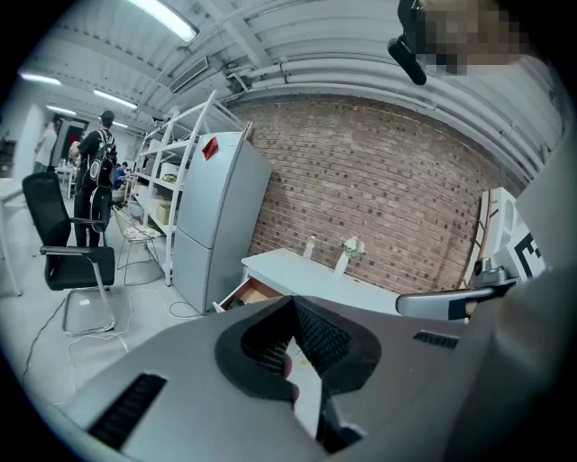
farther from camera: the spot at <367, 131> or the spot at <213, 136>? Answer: spot at <367, 131>
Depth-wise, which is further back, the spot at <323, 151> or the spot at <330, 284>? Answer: spot at <323, 151>
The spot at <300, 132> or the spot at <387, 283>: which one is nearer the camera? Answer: spot at <387, 283>
